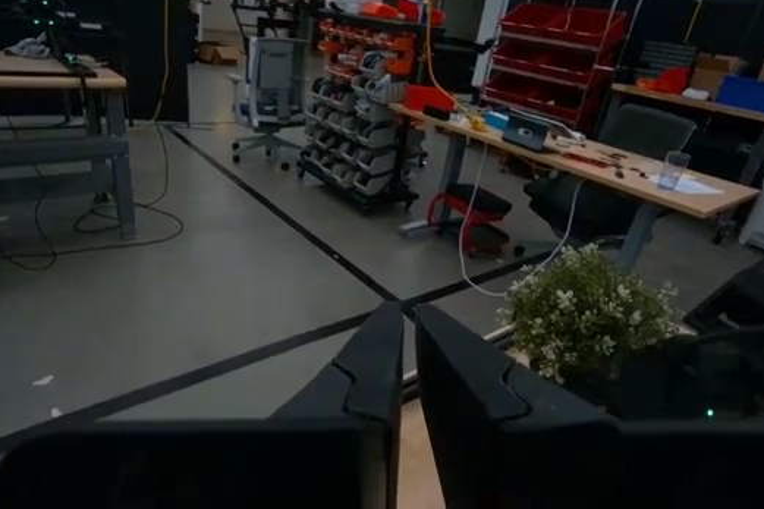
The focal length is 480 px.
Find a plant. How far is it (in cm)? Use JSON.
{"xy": [587, 313], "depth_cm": 49.1}
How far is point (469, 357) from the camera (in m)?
0.077
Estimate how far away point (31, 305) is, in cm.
214.5
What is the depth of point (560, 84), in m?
4.957
